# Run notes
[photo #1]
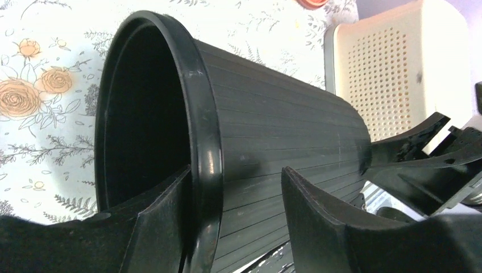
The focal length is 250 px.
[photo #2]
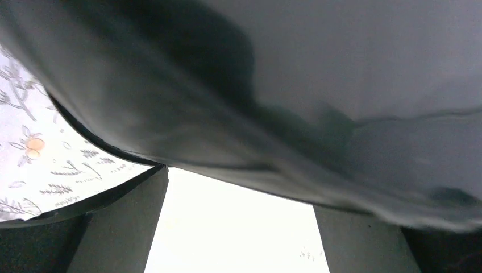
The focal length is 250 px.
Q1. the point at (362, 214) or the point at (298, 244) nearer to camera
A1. the point at (362, 214)

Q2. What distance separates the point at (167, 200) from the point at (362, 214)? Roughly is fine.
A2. roughly 24 cm

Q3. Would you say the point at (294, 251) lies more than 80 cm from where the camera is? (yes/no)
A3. no

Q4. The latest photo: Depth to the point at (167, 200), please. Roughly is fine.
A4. roughly 28 cm

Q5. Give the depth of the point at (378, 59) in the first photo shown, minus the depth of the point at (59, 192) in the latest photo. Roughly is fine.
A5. 24 cm

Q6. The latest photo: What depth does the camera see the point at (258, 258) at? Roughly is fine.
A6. roughly 34 cm

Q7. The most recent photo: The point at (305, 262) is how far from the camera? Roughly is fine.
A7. roughly 38 cm

